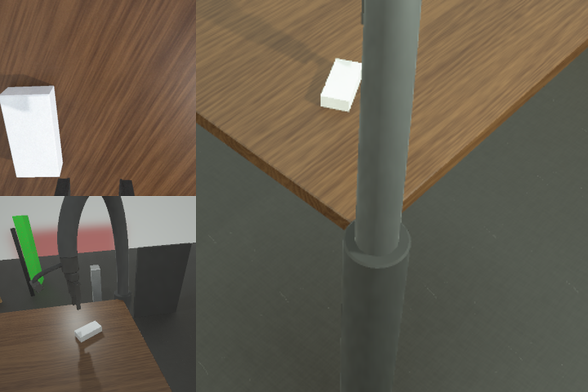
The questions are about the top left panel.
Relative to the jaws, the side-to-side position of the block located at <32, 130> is 0.058m to the left.
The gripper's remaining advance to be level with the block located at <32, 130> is 0.065m.
